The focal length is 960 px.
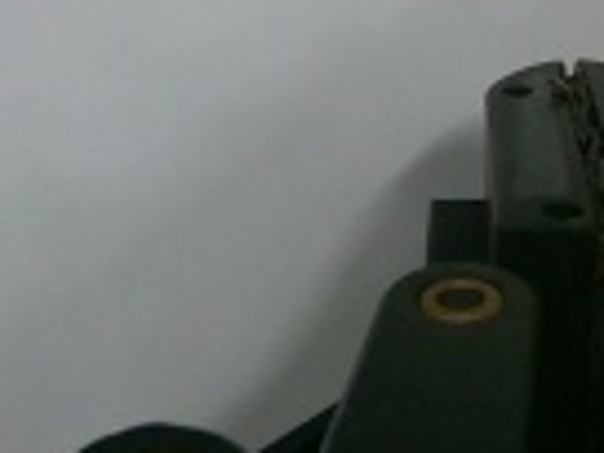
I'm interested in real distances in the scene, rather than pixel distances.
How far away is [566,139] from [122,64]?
0.064 m

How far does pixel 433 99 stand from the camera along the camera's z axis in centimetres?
11.6

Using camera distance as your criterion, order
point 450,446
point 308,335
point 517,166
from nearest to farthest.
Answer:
point 450,446 → point 517,166 → point 308,335

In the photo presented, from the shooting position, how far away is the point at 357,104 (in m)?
0.117

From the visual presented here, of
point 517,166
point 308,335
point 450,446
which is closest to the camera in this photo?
point 450,446

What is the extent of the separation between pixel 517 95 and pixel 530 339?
0.034m

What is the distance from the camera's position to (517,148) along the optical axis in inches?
3.18

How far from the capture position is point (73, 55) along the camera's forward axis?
0.127 metres

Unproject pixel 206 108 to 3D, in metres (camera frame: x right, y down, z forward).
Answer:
(-0.011, -0.015, 0.121)

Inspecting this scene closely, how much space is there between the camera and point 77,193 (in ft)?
0.396

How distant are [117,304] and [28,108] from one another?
2.9cm

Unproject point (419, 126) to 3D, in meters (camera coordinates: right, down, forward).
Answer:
(0.014, -0.012, 0.115)

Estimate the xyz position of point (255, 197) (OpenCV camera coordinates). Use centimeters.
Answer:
(-0.5, -0.4, 11.6)

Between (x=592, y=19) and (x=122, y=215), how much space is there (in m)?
0.062

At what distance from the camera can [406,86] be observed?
117 mm

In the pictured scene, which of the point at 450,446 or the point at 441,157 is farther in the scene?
the point at 441,157

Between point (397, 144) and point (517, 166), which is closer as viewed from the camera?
point (517, 166)

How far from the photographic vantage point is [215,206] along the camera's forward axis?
117 mm

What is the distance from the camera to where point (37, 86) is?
0.127 meters

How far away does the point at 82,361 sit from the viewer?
0.372 ft
